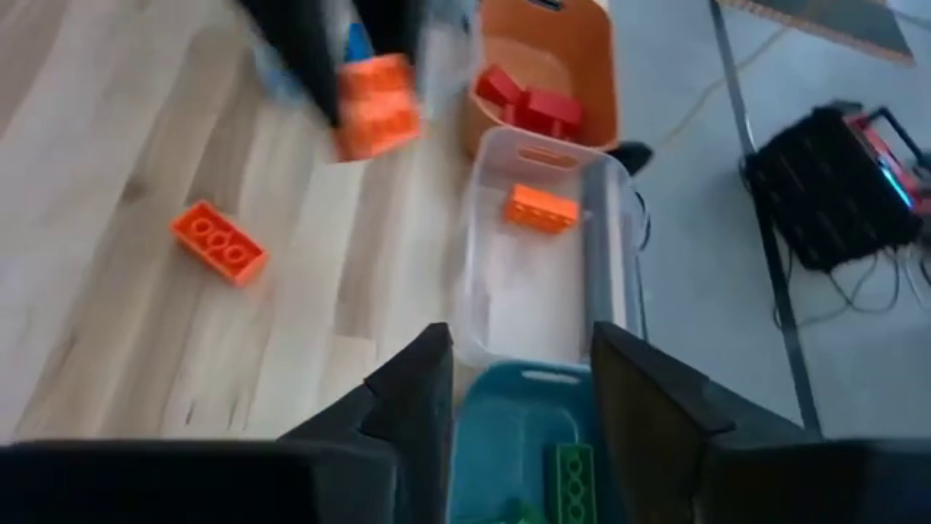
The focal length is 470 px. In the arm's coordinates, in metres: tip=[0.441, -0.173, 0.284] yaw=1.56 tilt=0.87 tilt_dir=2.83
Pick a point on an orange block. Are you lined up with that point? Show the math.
Orange block: pixel (208, 233)
Going straight down, the gripper lands at: (359, 451)
Gap right in the picture ≈ -0.131 m
Gap up in the picture ≈ 0.147 m
Picture right, in the arm's axes = (cos(yaw), sin(yaw)) = (cos(1.56), sin(1.56)) = (0.011, 1.000)
Picture up, in the arm's axes = (-sin(yaw), cos(yaw)) = (-1.000, 0.011)
Move = gap right · picture right + gap up · picture up = -0.131 · (0.011, 1.000) + 0.147 · (-1.000, 0.011) = (-0.148, -0.129) m
Goal = tip + move = (0.441, -0.173) + (-0.148, -0.129) = (0.293, -0.302) m
Length of the move = √((-0.148)² + (-0.129)²) = 0.196 m
Lined up (within 0.02 m)? 0.196 ≥ 0.02, so no
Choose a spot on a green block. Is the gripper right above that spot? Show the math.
Green block: pixel (570, 502)
Going straight down, the gripper lands at: (359, 451)
Gap right in the picture ≈ 0.161 m
Gap up in the picture ≈ -0.035 m
Picture right, in the arm's axes = (cos(yaw), sin(yaw)) = (cos(1.56), sin(1.56)) = (0.011, 1.000)
Picture up, in the arm's axes = (-sin(yaw), cos(yaw)) = (-1.000, 0.011)
Move = gap right · picture right + gap up · picture up = 0.161 · (0.011, 1.000) + (-0.035) · (-1.000, 0.011) = (0.037, 0.161) m
Goal = tip + move = (0.441, -0.173) + (0.037, 0.161) = (0.478, -0.012) m
Length of the move = √(0.037² + 0.161²) = 0.165 m
Lined up (within 0.02 m)? 0.165 ≥ 0.02, so no
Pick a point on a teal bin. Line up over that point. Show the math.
Teal bin: pixel (528, 409)
Going straight down, the gripper lands at: (359, 451)
Gap right in the picture ≈ 0.136 m
Gap up in the picture ≈ 0.035 m
Picture right, in the arm's axes = (cos(yaw), sin(yaw)) = (cos(1.56), sin(1.56)) = (0.011, 1.000)
Picture up, in the arm's axes = (-sin(yaw), cos(yaw)) = (-1.000, 0.011)
Move = gap right · picture right + gap up · picture up = 0.136 · (0.011, 1.000) + 0.035 · (-1.000, 0.011) = (-0.034, 0.136) m
Goal = tip + move = (0.441, -0.173) + (-0.034, 0.136) = (0.407, -0.037) m
Length of the move = √((-0.034)² + 0.136²) = 0.140 m
Lined up before the move (within 0.02 m)? 0.140 ≥ 0.02, so no
